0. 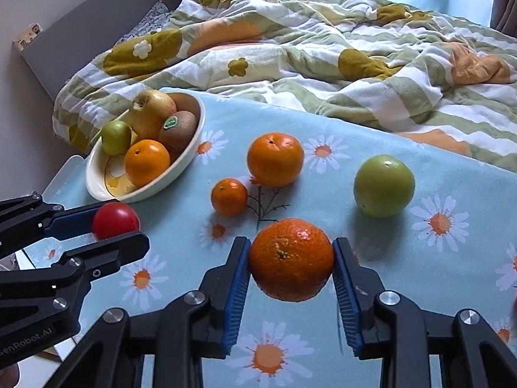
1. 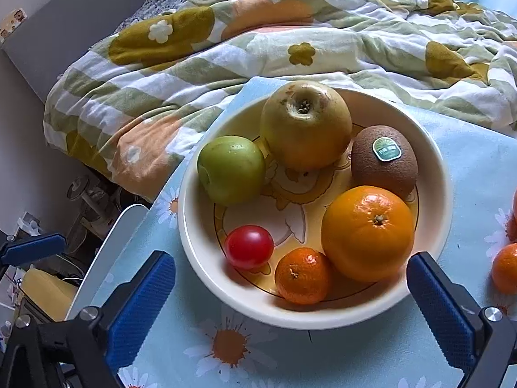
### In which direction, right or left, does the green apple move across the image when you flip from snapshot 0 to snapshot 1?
Left.

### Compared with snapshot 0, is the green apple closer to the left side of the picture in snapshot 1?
Yes.

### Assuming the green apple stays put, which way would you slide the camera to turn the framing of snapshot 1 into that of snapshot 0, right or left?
Left.

